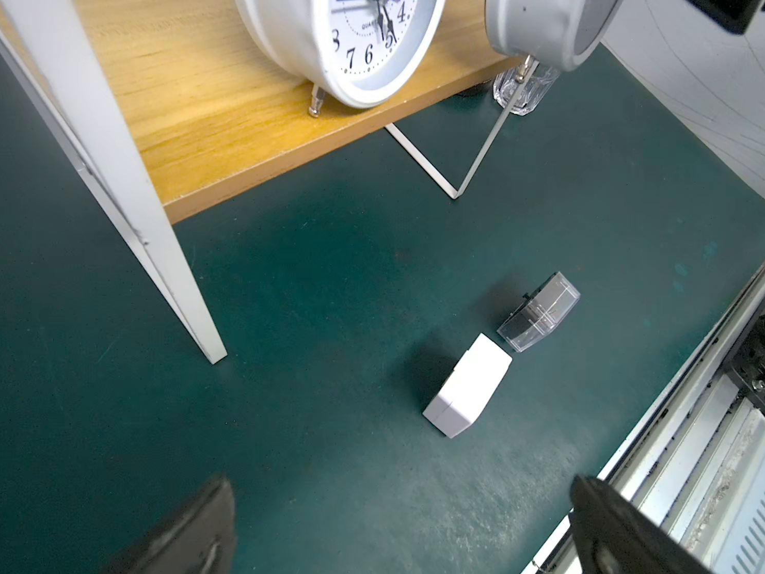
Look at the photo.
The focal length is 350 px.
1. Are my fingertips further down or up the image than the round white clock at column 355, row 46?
down
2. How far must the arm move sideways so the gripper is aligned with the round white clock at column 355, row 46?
left 2 centimetres
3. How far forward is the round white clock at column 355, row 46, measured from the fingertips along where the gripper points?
11 centimetres
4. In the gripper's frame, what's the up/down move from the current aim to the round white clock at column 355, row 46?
up 11 centimetres
